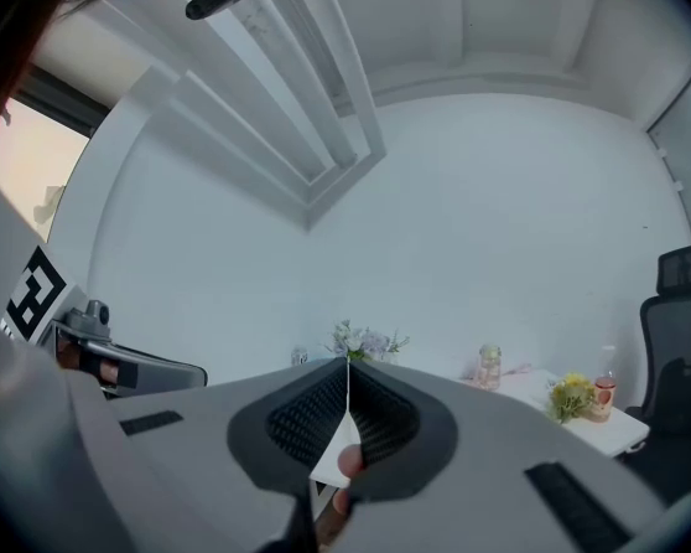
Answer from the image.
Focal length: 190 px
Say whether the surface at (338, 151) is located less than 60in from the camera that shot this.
Yes.

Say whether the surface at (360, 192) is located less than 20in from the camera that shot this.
No.

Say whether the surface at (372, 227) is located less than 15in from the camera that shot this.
No.

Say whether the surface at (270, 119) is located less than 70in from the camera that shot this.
Yes.

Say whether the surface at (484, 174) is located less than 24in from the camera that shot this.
No.

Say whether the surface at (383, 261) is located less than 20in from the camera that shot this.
No.

